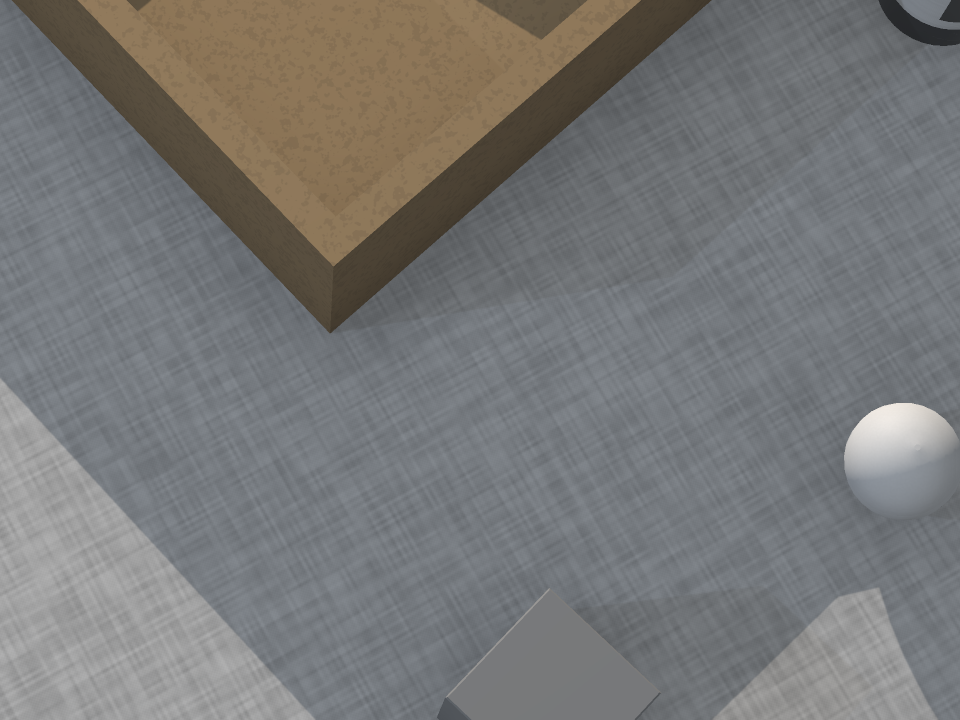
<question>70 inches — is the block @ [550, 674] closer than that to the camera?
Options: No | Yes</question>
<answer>Yes</answer>
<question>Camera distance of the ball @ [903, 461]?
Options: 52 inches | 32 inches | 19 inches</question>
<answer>32 inches</answer>
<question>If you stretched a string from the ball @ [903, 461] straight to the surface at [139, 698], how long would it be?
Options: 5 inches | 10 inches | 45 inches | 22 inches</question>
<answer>10 inches</answer>
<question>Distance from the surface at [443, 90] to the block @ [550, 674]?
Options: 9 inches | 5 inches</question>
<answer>9 inches</answer>
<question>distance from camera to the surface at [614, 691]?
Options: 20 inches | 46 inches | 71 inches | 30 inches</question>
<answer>30 inches</answer>
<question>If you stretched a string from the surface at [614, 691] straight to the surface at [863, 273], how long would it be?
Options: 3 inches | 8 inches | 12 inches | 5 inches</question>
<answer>8 inches</answer>
